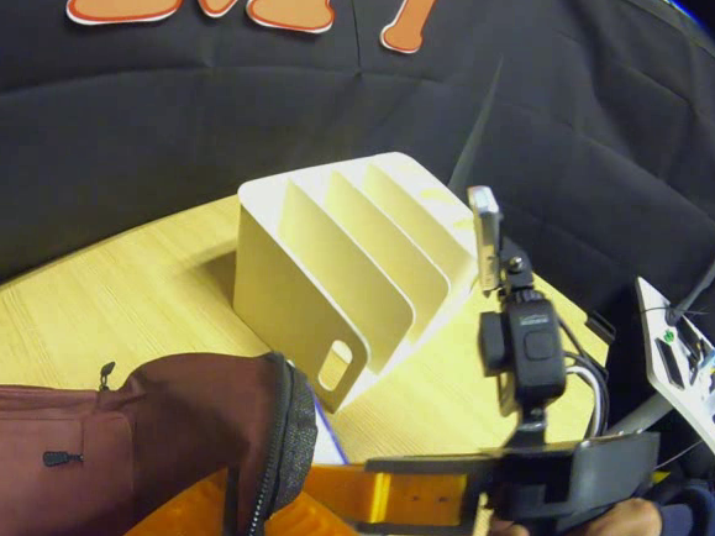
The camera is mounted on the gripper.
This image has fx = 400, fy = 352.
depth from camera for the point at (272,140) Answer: About 64.9 centimeters.
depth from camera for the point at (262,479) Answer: About 10.8 centimeters.
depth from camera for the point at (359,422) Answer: About 44.4 centimeters.
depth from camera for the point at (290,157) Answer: About 72.7 centimeters.
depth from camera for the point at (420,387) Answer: About 52.0 centimeters.
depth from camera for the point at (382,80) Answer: About 69.6 centimeters.
